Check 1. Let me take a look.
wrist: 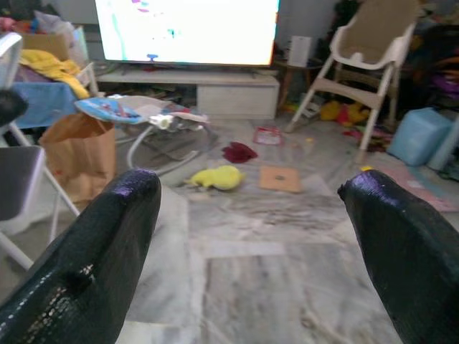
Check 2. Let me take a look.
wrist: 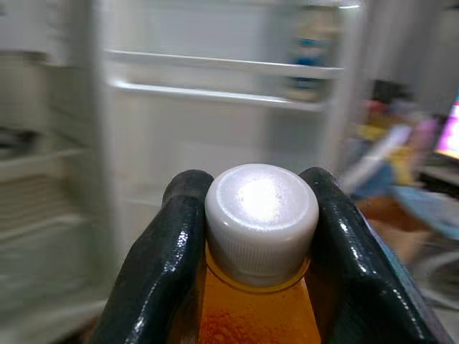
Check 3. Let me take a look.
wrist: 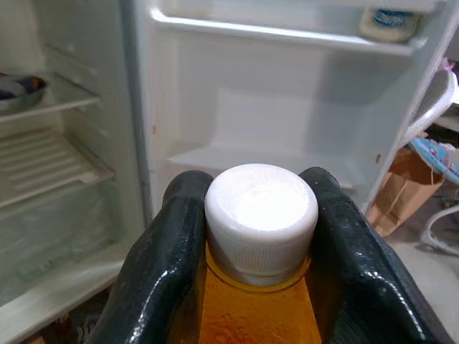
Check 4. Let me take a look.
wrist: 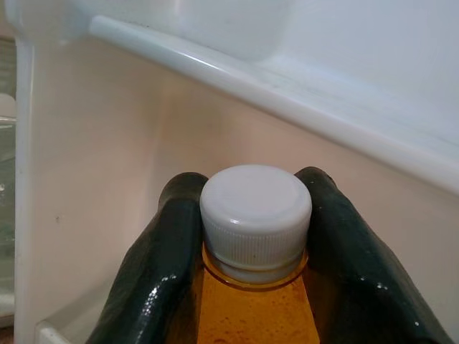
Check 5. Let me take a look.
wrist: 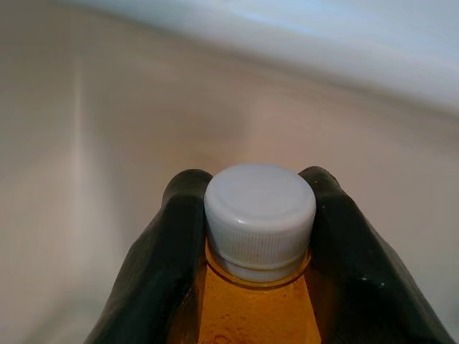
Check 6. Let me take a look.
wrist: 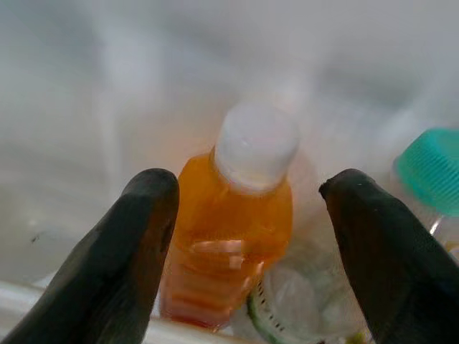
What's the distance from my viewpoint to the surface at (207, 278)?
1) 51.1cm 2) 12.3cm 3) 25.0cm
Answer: 2
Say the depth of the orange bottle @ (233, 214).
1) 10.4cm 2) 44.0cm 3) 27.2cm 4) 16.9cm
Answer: 1
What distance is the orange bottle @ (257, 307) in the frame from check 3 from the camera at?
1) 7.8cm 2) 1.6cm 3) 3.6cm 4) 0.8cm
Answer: 1
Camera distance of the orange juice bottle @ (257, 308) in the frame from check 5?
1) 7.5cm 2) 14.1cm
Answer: 1
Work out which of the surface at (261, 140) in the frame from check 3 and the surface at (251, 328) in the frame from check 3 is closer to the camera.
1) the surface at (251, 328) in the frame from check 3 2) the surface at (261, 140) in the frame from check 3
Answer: 1
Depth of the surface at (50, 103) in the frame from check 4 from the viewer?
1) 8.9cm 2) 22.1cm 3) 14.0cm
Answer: 3
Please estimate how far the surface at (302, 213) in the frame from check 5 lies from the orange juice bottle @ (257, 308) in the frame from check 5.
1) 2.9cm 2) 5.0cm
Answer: 1
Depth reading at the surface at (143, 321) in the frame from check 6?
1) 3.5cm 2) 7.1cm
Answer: 2
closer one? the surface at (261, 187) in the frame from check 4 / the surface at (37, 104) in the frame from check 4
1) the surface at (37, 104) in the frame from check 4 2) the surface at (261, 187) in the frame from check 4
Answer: 2
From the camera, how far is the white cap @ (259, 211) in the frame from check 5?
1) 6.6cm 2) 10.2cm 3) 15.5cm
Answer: 1
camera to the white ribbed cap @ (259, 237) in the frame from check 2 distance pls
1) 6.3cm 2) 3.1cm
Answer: 1
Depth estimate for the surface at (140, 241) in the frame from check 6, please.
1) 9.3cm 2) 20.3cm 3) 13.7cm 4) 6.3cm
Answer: 4
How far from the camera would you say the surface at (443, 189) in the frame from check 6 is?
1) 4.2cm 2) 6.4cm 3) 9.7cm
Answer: 3
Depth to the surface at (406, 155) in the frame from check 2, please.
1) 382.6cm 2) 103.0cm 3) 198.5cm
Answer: 2
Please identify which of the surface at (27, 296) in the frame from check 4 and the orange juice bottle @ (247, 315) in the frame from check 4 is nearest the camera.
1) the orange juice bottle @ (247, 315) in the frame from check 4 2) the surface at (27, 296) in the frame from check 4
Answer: 1
